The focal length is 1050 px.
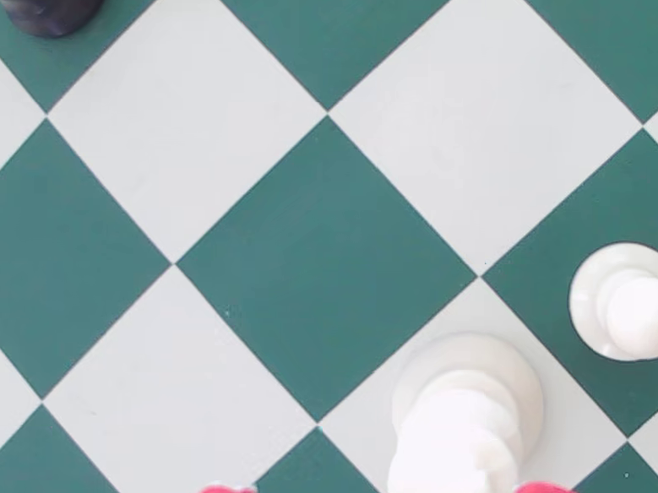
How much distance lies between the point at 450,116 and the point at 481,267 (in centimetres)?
2.6

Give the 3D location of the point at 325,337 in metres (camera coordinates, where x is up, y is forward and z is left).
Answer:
(-0.015, 0.178, 0.001)

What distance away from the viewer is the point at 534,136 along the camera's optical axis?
171mm

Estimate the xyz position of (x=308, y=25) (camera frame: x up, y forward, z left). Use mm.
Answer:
(38, 177, 4)

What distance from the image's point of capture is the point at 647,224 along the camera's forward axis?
168mm

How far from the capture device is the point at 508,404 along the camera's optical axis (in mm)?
153

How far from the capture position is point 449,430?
0.127 m

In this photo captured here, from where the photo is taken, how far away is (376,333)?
17.7cm

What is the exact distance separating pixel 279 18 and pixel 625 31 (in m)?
0.059

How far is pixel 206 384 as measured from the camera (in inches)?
7.17

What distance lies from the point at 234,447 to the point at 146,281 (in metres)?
0.033

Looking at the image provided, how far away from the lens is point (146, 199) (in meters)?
0.183

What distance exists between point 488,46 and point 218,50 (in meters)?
0.047

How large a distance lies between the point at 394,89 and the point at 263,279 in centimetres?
4.0

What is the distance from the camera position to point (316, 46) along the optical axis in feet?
0.581

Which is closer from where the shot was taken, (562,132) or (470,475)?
(470,475)

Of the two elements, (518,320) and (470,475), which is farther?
(518,320)

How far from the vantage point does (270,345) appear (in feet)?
0.590

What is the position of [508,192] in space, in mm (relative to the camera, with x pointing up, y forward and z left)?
(9, 172, -30)
